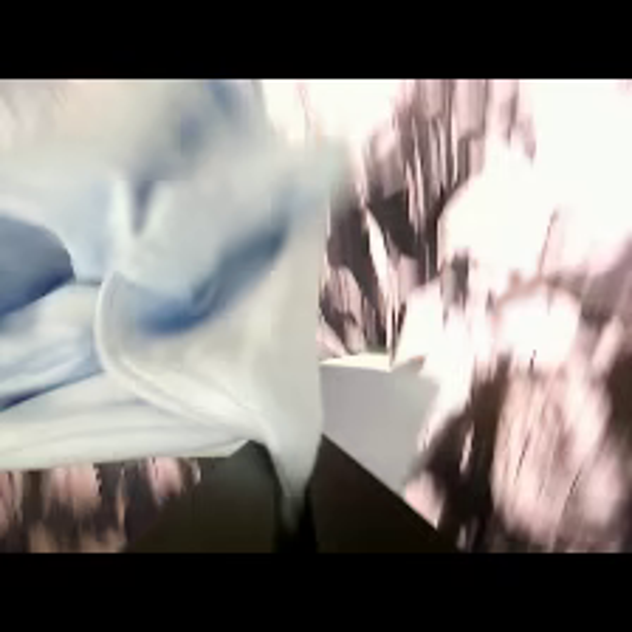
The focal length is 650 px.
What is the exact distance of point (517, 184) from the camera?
0.33 m

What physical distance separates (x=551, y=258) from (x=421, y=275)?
0.222ft

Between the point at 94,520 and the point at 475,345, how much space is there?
12.11 inches

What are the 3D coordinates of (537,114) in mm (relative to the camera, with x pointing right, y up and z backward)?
(124, 113, -314)

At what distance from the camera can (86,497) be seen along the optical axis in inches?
19.32

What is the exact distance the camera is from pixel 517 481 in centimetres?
37.4

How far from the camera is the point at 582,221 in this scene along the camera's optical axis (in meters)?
0.33

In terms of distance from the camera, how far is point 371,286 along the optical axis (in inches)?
14.95

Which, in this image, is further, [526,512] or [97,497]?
[97,497]

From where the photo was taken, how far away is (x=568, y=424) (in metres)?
0.36

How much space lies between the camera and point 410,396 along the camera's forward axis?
15.25 inches

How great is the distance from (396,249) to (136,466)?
0.24 m

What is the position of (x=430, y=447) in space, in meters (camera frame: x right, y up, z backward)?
(0.091, -0.058, -0.389)

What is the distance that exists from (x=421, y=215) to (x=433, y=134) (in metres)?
0.04

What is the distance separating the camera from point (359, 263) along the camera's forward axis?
37.8 cm

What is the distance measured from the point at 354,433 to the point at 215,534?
30.9 cm

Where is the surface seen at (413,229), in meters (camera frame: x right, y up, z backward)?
(0.075, 0.066, -0.360)

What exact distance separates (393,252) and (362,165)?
5.1 centimetres

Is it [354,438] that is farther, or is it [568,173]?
[354,438]

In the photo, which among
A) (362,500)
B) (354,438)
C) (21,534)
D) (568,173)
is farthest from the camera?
(21,534)

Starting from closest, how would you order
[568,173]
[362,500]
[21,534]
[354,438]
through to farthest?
[362,500], [568,173], [354,438], [21,534]

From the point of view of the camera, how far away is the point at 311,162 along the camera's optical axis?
1.209ft
